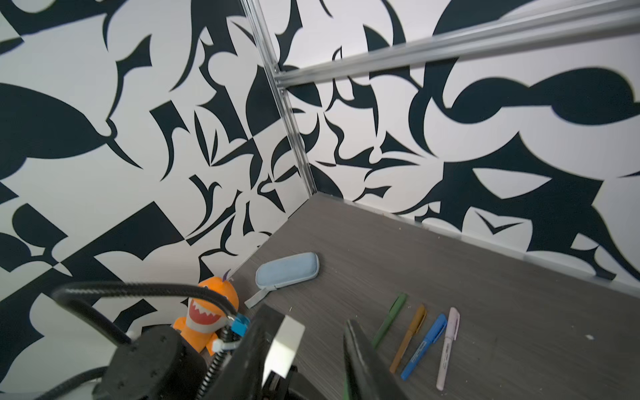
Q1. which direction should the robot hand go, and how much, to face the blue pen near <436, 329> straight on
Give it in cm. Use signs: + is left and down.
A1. [-24.1, 30.3]

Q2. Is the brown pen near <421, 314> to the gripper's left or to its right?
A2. right

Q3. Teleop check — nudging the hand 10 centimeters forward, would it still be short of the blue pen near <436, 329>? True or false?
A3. True

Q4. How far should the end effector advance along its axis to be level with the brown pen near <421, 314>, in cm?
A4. 24.7

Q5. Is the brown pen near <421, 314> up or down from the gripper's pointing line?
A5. down

